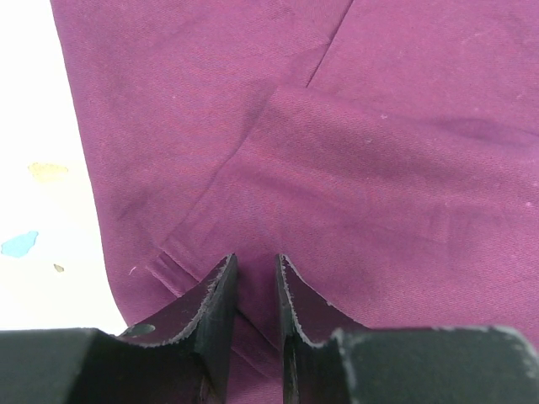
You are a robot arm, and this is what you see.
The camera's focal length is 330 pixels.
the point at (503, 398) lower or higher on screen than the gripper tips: lower
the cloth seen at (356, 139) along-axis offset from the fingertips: 4.7 cm
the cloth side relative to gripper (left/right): right
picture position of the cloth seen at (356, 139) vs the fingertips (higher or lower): higher
